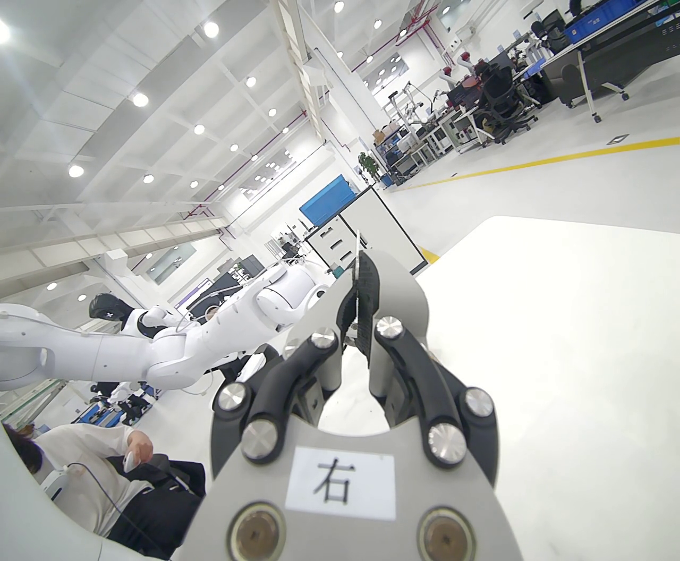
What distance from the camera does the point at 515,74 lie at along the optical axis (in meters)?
3.786

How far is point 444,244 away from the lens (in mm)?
2486

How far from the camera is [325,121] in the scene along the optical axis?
5783 mm

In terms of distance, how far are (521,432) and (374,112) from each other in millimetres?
5186

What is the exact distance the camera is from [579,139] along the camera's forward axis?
218.2 cm

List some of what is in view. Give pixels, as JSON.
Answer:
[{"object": "key", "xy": [358, 253]}]

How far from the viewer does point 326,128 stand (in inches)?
228.08

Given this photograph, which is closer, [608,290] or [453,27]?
[608,290]

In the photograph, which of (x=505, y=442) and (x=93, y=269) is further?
(x=93, y=269)

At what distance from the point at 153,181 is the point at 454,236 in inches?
197.33

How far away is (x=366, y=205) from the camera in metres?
1.995

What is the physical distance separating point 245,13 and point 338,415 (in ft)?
13.845

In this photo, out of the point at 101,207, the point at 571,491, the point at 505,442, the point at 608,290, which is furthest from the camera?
the point at 101,207

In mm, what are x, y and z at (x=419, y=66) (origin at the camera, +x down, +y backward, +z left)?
(-4513, -5567, -1659)

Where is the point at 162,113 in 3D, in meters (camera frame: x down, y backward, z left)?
(-2.108, -3.295, 2.553)

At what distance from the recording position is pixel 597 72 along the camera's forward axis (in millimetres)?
2126

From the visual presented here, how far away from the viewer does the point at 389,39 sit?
5407 millimetres

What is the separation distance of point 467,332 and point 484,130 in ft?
16.418
